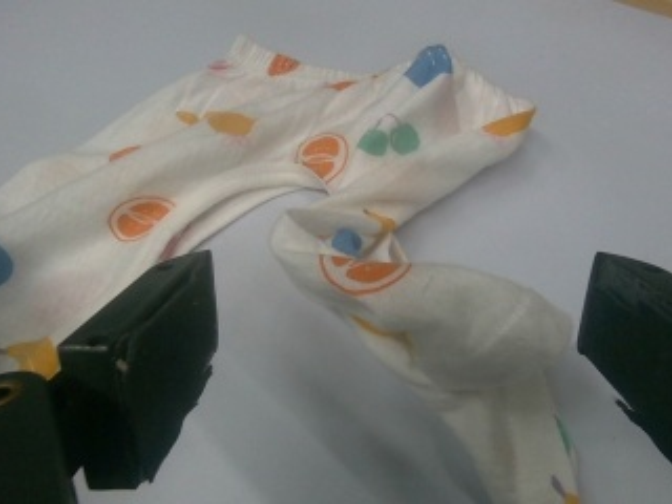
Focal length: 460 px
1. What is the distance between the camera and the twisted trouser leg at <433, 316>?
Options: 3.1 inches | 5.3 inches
5.3 inches
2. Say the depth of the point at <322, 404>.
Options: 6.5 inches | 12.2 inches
6.5 inches
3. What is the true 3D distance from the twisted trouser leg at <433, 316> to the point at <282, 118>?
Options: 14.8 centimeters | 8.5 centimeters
14.8 centimeters
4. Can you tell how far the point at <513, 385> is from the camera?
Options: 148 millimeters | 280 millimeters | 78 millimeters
148 millimeters
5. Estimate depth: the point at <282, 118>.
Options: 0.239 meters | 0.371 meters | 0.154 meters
0.239 meters
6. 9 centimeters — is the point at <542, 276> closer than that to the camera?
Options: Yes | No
No
